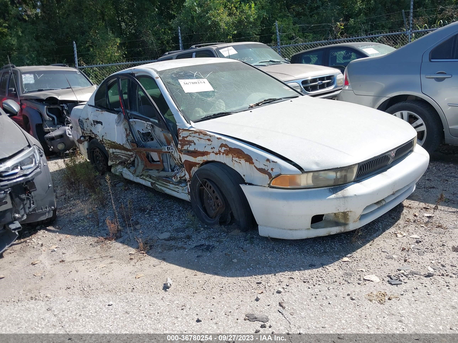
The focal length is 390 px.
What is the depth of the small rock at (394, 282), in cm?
290.8
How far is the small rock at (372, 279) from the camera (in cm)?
298.2
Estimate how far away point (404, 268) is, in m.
3.074
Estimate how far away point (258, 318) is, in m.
2.674
